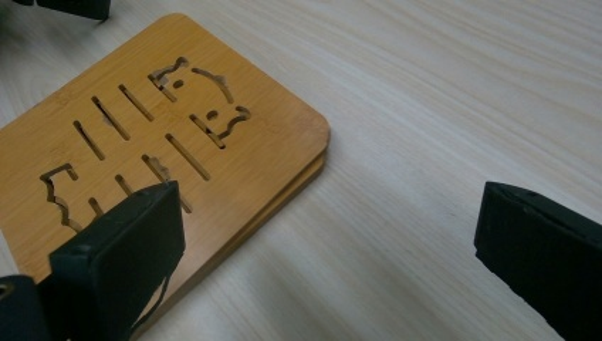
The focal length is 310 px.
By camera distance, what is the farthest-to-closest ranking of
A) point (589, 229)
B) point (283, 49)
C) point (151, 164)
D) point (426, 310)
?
1. point (283, 49)
2. point (151, 164)
3. point (426, 310)
4. point (589, 229)

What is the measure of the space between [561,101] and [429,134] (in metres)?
0.07

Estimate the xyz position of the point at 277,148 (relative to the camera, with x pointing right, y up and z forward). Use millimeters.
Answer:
(-11, 10, 142)

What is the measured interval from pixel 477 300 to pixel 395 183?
56 millimetres

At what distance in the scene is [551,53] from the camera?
0.530 ft

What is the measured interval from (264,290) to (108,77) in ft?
0.49

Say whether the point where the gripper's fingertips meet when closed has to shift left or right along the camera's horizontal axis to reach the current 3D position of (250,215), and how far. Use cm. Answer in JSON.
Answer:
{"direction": "left", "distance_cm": 3.0}

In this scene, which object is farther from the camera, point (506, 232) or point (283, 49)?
point (283, 49)

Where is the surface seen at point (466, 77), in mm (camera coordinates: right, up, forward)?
(87, 49, 161)

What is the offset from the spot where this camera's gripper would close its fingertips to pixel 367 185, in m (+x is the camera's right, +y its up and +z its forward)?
(0.022, 0.000, 0.030)

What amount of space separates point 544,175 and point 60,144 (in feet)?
0.77

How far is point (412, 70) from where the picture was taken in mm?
167

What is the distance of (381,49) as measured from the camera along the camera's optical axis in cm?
17.5

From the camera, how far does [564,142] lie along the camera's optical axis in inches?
5.53

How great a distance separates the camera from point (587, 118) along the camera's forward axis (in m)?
0.14

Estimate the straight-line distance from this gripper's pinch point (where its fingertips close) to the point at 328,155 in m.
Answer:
0.04

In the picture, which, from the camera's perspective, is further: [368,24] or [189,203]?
[368,24]

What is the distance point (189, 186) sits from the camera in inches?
5.51

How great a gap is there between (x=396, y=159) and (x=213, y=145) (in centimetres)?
8.8

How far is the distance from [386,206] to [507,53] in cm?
11.1

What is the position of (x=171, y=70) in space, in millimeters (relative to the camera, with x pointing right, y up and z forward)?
(-74, 57, 175)

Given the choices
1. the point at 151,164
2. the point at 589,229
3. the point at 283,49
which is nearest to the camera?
the point at 589,229

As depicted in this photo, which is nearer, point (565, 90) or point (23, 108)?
point (565, 90)

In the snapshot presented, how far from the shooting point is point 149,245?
2.65 inches

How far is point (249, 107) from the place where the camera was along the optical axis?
15.5cm

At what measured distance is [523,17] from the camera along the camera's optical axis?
17.4 cm

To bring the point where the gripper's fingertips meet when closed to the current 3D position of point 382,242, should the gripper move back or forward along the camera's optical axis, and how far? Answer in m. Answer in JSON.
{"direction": "forward", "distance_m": 0.019}
